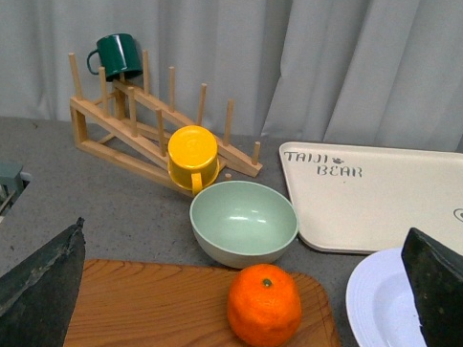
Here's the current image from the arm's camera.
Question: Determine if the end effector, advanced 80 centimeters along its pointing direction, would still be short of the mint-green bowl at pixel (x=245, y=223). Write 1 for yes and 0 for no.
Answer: 0

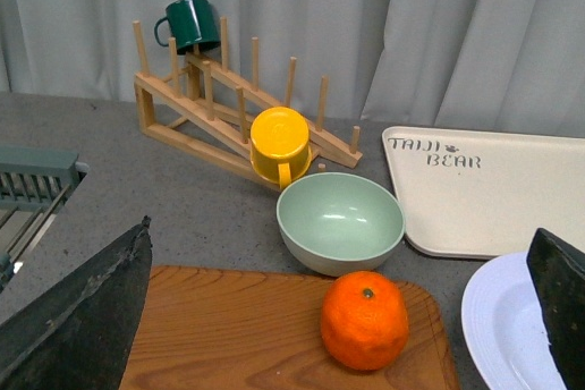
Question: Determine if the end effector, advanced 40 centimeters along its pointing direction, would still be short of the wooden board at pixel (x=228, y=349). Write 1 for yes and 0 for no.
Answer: 0

